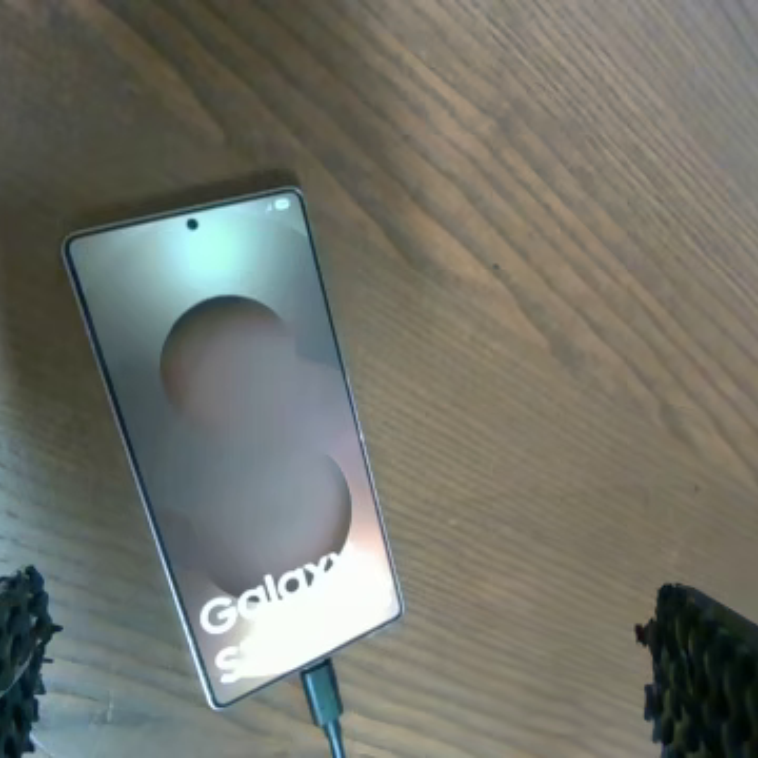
x, y, z in millimetres of the phone relative to the camera (x forward, y left, z up)? (212, 51, 32)
